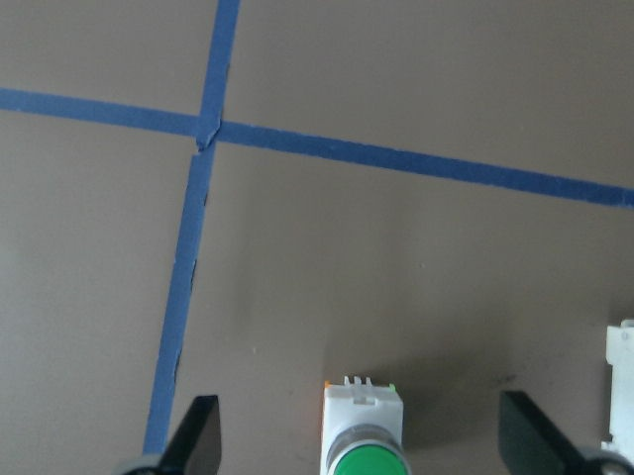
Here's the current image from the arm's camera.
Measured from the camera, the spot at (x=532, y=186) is 21.3 cm away.
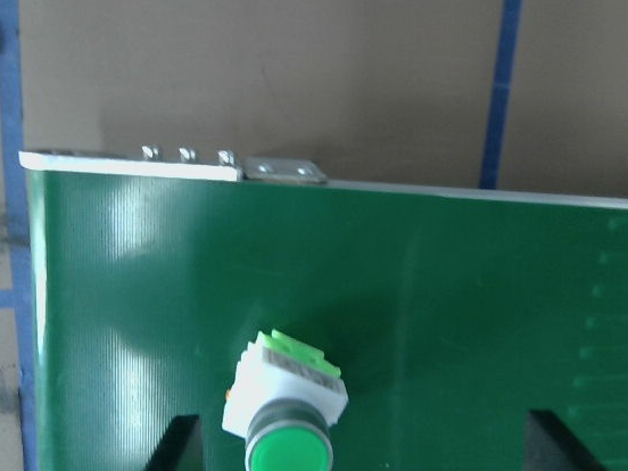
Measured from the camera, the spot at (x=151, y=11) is 24.9 cm away.
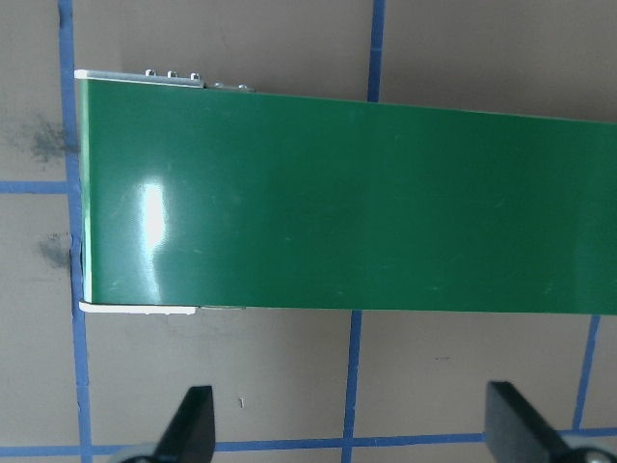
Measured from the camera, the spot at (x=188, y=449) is 11.6 cm away.
